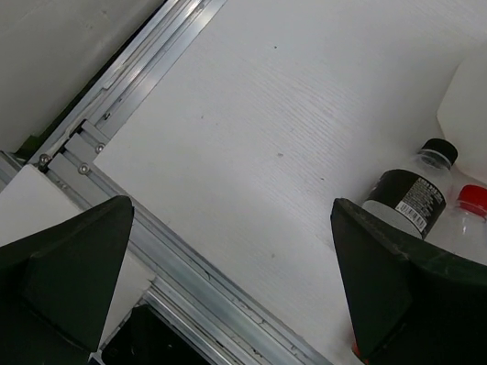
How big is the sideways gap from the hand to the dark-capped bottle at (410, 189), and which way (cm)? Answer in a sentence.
To line the gripper up with the dark-capped bottle at (410, 189), it needs to move 15 cm to the right.

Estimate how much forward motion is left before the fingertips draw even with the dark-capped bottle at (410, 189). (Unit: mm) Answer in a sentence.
Only counting the approach direction, the dark-capped bottle at (410, 189) is forward of the fingertip plane by 101 mm.

